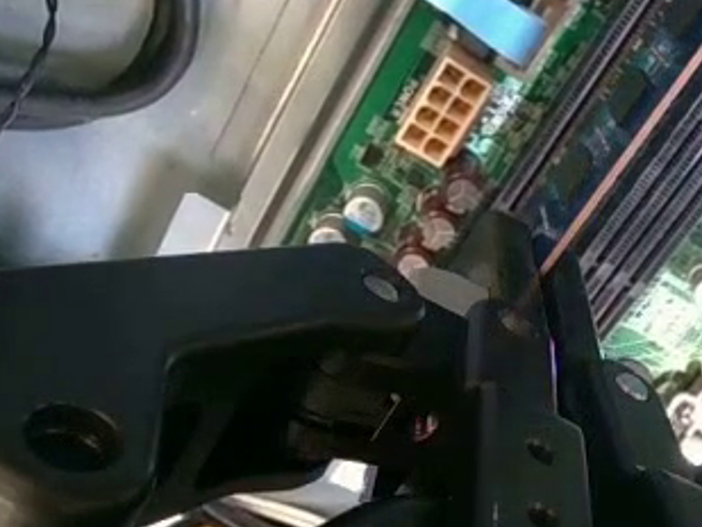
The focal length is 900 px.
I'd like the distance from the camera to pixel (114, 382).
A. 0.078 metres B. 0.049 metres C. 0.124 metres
A.
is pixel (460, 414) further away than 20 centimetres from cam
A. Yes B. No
B.
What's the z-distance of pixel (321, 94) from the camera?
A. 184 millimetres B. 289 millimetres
A.
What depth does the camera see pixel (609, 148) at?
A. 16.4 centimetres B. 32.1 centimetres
A.
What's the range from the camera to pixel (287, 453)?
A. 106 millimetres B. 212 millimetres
A.
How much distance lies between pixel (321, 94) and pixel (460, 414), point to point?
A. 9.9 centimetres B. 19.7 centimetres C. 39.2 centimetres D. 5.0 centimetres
A.
